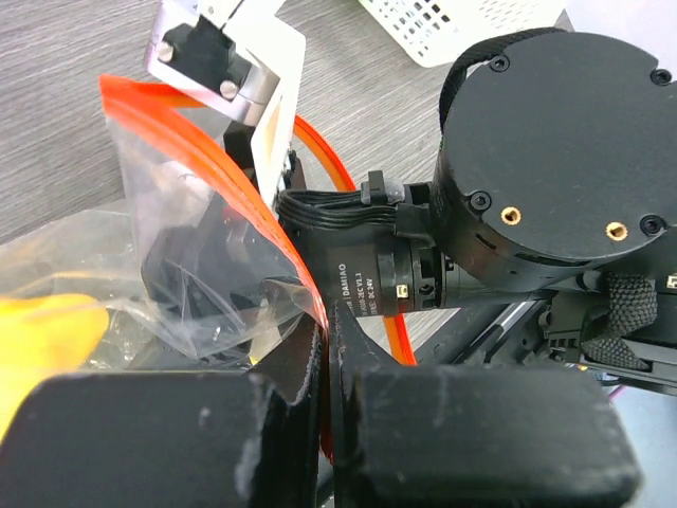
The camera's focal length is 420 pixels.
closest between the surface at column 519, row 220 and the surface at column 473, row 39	The surface at column 519, row 220.
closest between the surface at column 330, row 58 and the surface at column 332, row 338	The surface at column 332, row 338.
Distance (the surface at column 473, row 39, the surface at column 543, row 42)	23.0 cm.
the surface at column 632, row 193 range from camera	9.5 cm.
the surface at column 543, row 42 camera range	10.4 cm.
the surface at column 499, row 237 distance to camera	10.0 cm.
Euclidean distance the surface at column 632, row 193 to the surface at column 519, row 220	2.6 cm.
